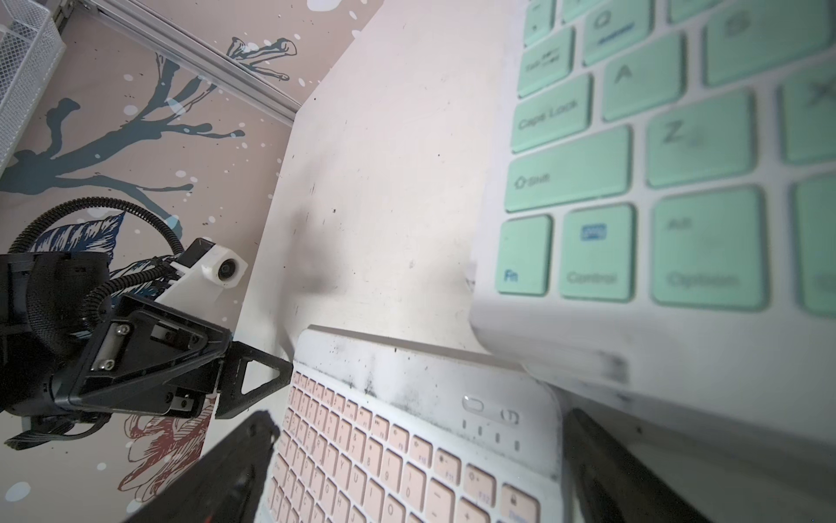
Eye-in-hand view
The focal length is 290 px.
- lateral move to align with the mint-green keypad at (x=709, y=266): 5 centimetres to the right.
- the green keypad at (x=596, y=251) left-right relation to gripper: Right.
